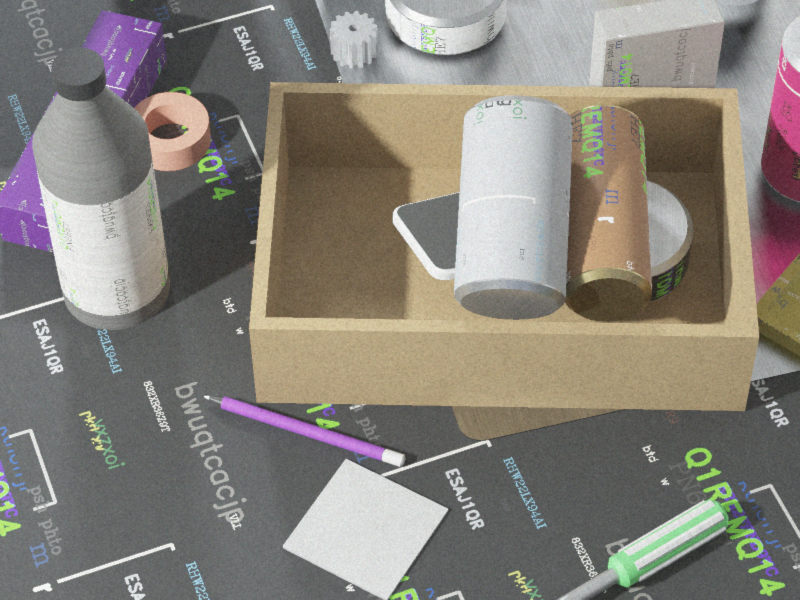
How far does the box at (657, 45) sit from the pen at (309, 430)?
About 35 centimetres.
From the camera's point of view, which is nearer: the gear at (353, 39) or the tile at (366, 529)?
The tile.
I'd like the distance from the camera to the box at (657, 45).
About 147 centimetres.
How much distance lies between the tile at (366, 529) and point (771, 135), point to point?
About 38 centimetres.
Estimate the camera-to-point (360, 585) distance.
About 130 centimetres.
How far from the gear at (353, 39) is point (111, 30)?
About 17 centimetres.
